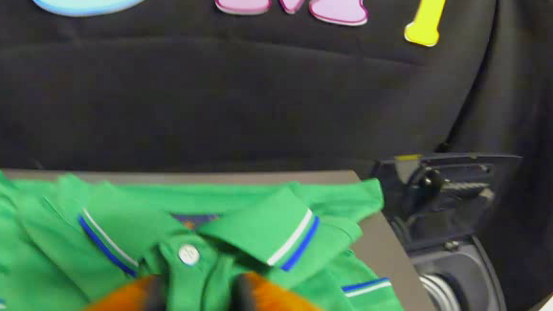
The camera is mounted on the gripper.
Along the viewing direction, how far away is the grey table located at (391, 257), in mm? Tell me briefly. The depth of the grey table located at (391, 257) is 238 mm.
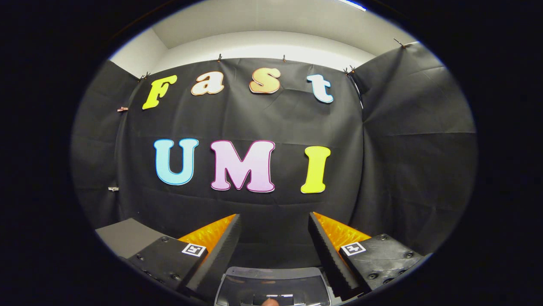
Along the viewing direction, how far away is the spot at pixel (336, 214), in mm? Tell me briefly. The depth of the spot at pixel (336, 214) is 777 mm.
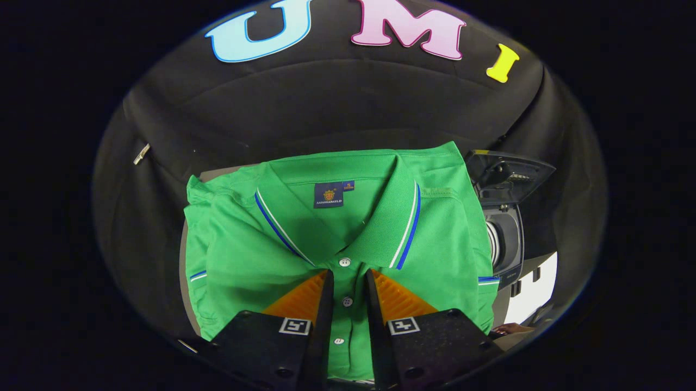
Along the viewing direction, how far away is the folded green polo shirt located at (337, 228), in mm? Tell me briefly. The depth of the folded green polo shirt located at (337, 228) is 174 mm.
